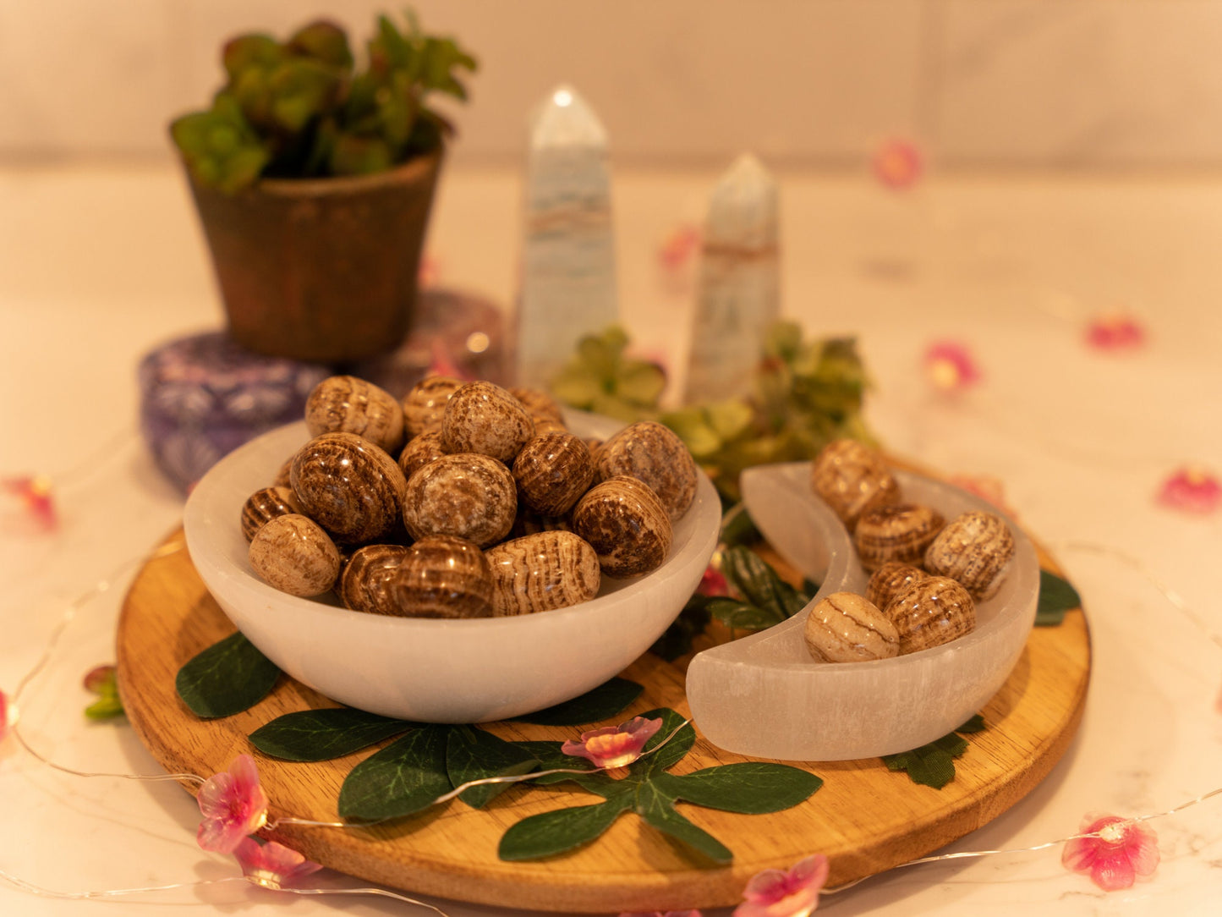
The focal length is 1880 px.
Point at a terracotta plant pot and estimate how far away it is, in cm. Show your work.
Location: (320, 260)
Edges: (220, 285), (423, 233)
Size in the image = sqrt((423 - 220)**2 + (285 - 233)**2) = 210 px
True size ~ 5.8 cm
Distance = focal length * true size / size in the image = 1880 * 5.8 / 210 = 51.9 cm
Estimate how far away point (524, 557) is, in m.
0.382
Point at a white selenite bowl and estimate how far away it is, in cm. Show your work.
Location: (436, 647)
Edges: (205, 584), (656, 636)
Size in the image = sqrt((656 - 205)**2 + (636 - 584)**2) = 454 px
True size ~ 9.2 cm
Distance = focal length * true size / size in the image = 1880 * 9.2 / 454 = 38.1 cm
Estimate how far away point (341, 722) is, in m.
0.396
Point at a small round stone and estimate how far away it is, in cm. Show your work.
Location: (348, 486)
Edges: (301, 447), (394, 524)
Size in the image = sqrt((394 - 301)**2 + (524 - 447)**2) = 121 px
True size ~ 2.5 cm
Distance = focal length * true size / size in the image = 1880 * 2.5 / 121 = 38.8 cm
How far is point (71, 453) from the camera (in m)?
0.573
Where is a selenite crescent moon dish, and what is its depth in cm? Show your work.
Location: (865, 692)
Edges: (689, 700), (1038, 579)
Size in the image = sqrt((1038 - 689)**2 + (700 - 579)**2) = 369 px
True size ~ 7.6 cm
Distance = focal length * true size / size in the image = 1880 * 7.6 / 369 = 38.7 cm
